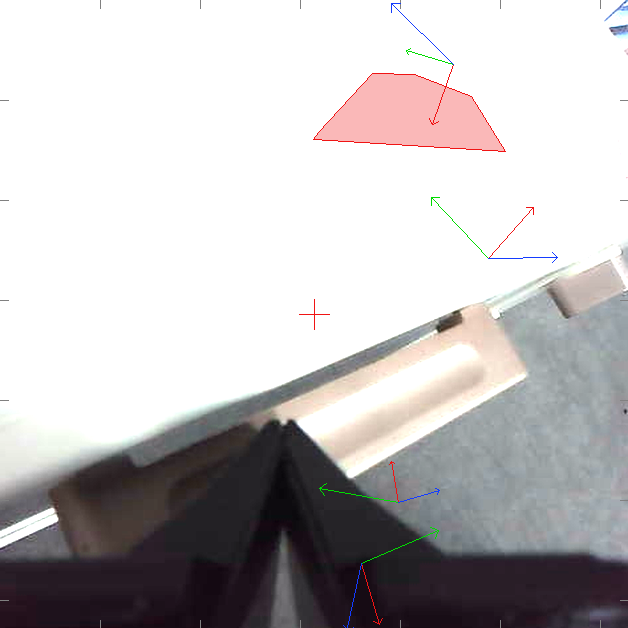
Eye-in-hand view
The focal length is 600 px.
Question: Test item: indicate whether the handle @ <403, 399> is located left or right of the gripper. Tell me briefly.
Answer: Going by the photo, right.

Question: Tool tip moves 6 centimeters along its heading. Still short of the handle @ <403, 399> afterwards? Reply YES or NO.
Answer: NO

